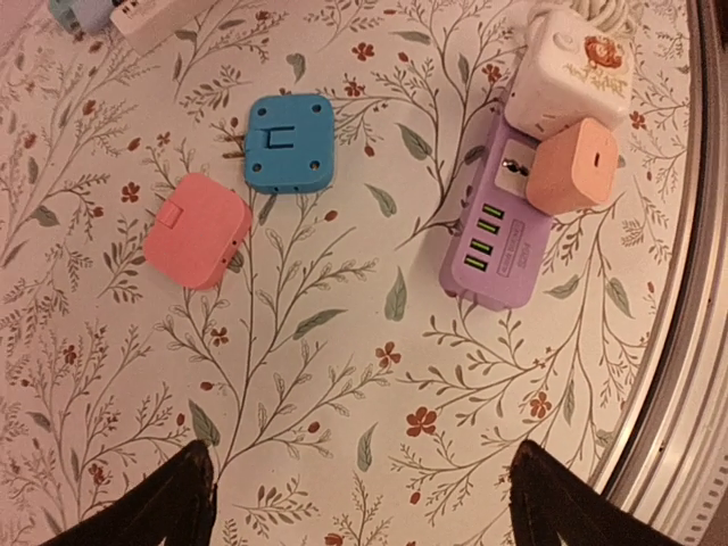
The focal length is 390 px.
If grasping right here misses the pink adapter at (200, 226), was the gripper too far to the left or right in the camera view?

Right

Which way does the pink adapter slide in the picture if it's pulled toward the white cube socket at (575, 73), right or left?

Right

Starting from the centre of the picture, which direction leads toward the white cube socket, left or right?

Right

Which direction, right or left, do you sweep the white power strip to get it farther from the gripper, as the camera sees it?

Left

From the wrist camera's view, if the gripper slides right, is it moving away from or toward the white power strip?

Away from

